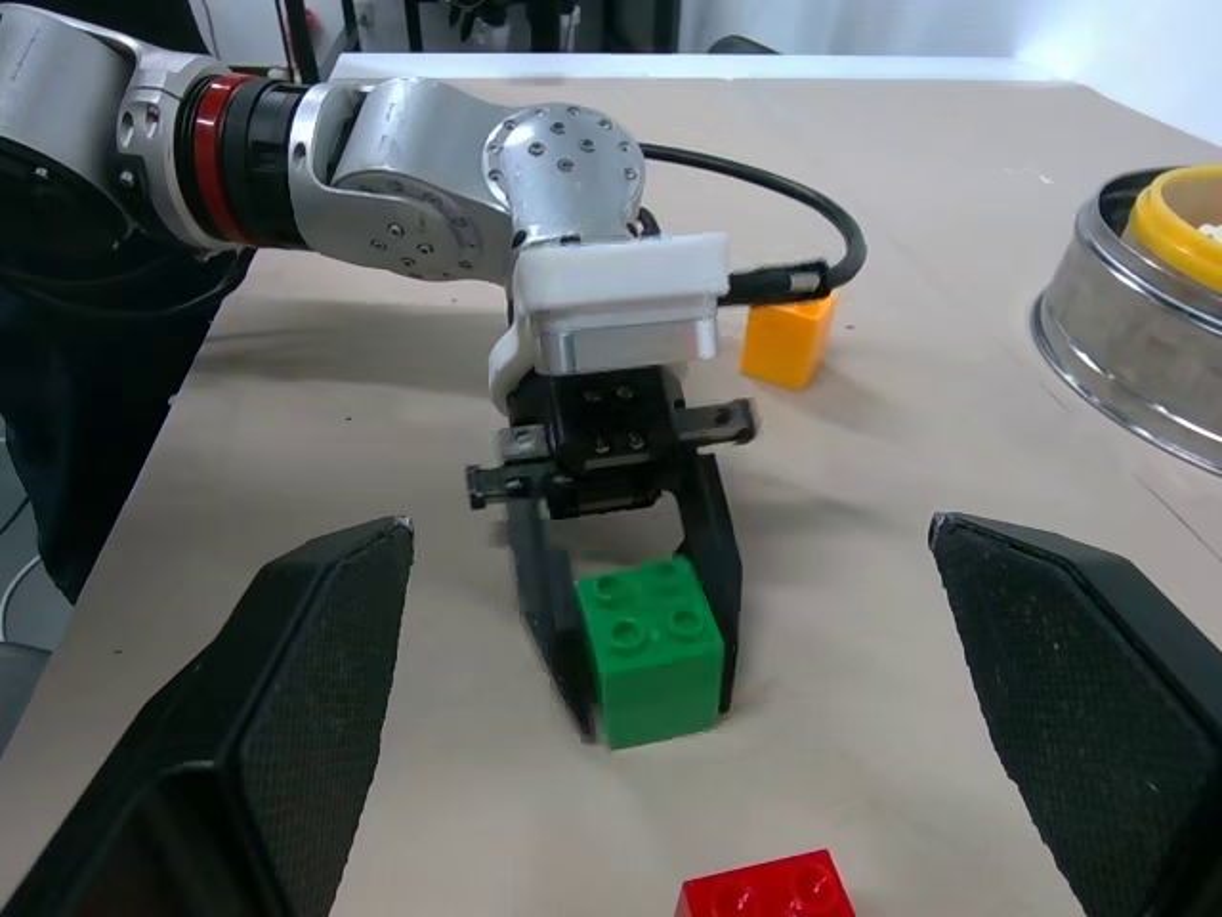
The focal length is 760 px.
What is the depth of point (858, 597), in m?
0.240
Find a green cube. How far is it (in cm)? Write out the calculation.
Pixel: (652, 629)
Edge pixels: (640, 566), (673, 735)
Span in pixels = sqrt((673 - 640)^2 + (735 - 566)^2) = 172 px
True span ≈ 4.6 cm
Depth = focal length * true span / span in pixels = 760 * 4.6 / 172 = 20.3 cm
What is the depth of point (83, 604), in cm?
23.2
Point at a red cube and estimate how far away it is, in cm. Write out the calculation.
Pixel: (795, 887)
Edge pixels: (684, 883), (841, 883)
Span in pixels = 841 - 684 = 157 px
True span ≈ 3.0 cm
Depth = focal length * true span / span in pixels = 760 * 3.0 / 157 = 14.5 cm
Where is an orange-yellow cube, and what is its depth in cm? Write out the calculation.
Pixel: (787, 335)
Edge pixels: (748, 329), (826, 345)
Span in pixels = sqrt((826 - 748)^2 + (345 - 329)^2) = 80 px
True span ≈ 3.5 cm
Depth = focal length * true span / span in pixels = 760 * 3.5 / 80 = 33.2 cm
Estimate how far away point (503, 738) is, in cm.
20.2
